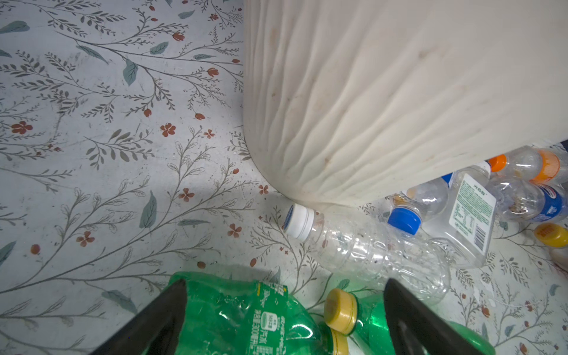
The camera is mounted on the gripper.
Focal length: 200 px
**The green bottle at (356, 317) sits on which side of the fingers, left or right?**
right

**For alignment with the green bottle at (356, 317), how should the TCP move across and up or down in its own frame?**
6.2 centimetres to the right, 8.7 centimetres down

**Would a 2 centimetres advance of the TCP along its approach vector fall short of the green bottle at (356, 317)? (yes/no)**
yes

